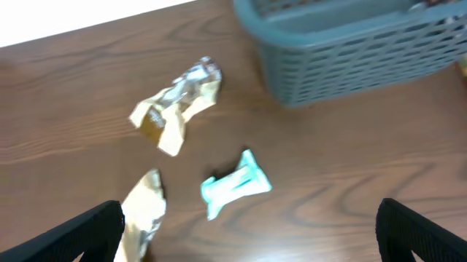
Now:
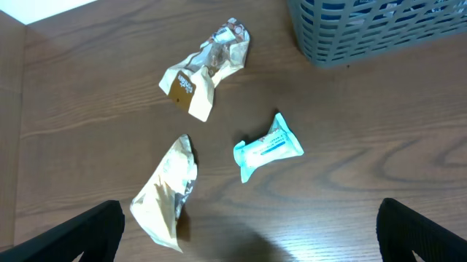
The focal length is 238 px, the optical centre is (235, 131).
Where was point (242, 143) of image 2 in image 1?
[211, 178]
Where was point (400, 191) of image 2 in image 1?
[360, 226]
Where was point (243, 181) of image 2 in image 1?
[210, 218]
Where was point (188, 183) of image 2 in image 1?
[155, 220]
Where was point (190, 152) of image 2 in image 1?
[159, 187]
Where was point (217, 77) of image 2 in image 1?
[188, 112]
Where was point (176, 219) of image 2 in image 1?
[140, 259]
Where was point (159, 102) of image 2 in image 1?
[129, 134]
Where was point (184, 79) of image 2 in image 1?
[155, 114]
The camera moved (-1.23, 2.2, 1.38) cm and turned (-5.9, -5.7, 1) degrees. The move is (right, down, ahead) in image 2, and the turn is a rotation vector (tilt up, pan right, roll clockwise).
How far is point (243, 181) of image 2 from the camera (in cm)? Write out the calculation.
In image 1: (210, 218)
Lens distortion: small
With the camera's turn undone = (210, 218) rotated by (5.9, 5.7, -1) degrees = (235, 191)
Disparity in y = 191 - 181 = 10 px
Pixels from centre = 191 - 131 = 60 px
Depth = (focal length * move down - pixels from centre * move ahead) / disparity = (238 * 2.2 - 60 * 1.38) / 10 = (523.6 - 82.8) / 10 = 440.8 / 10 = 44.1 cm
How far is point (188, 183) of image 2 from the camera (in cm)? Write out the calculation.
In image 1: (155, 220)
Lens distortion: small
With the camera's turn undone = (155, 220) rotated by (5.9, 5.7, -1) degrees = (184, 192)
Disparity in y = 192 - 183 = 9 px, too small to triangulate
Depth by eye ≈ 47.0 cm
